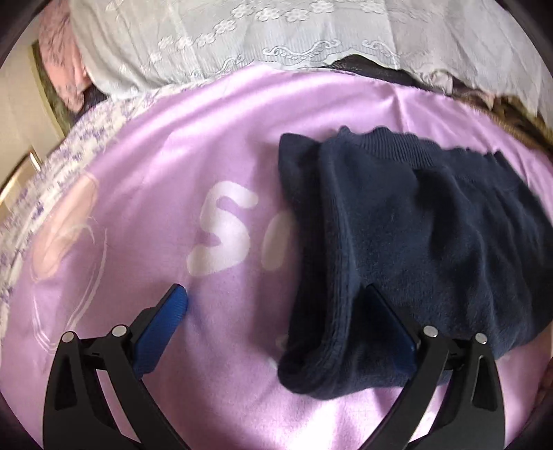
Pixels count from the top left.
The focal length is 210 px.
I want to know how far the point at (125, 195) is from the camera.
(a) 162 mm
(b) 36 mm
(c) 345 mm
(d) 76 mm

a

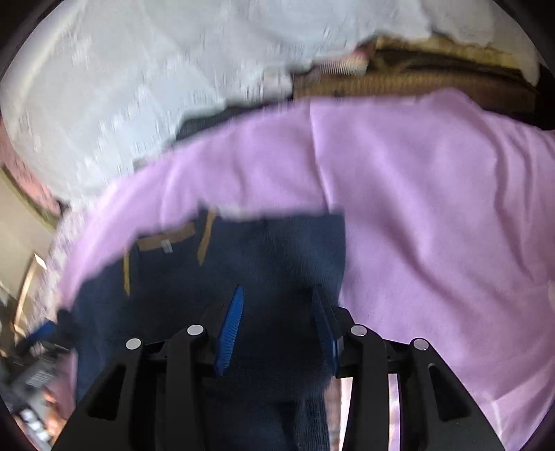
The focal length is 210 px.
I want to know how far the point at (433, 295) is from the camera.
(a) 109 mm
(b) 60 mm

a

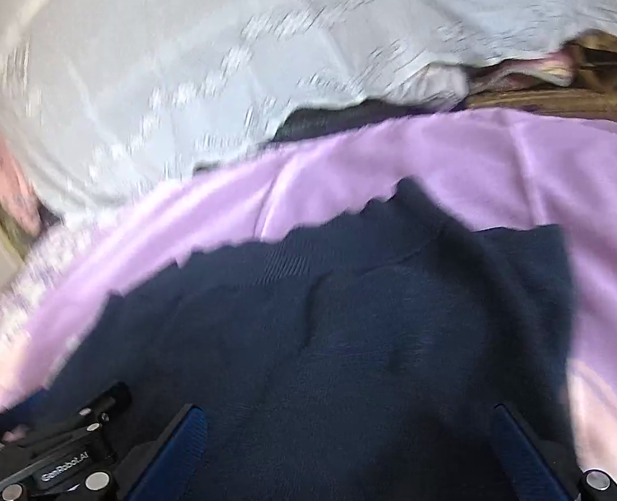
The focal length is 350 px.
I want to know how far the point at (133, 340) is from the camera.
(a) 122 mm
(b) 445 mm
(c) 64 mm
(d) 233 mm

d

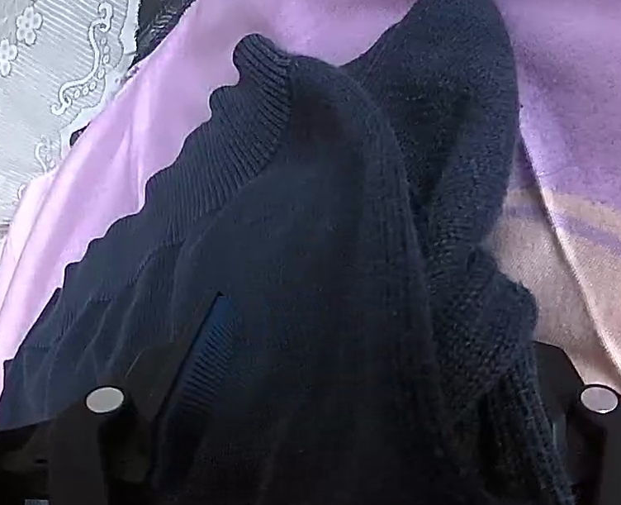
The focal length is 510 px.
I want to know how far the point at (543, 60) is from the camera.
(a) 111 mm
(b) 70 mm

a

